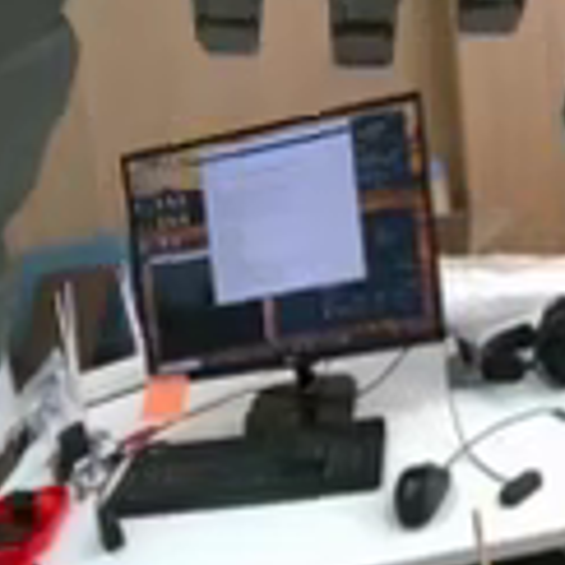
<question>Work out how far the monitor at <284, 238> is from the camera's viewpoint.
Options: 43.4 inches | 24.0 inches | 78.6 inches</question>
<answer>43.4 inches</answer>
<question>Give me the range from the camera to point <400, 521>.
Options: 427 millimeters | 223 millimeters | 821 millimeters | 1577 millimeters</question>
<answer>821 millimeters</answer>
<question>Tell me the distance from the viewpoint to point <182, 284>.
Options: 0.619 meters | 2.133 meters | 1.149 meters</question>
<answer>1.149 meters</answer>
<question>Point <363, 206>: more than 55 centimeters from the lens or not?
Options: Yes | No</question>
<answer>Yes</answer>
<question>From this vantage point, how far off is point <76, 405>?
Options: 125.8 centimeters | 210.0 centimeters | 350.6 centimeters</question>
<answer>125.8 centimeters</answer>
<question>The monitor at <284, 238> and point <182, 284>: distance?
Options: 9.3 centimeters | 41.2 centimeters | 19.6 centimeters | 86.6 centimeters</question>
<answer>19.6 centimeters</answer>
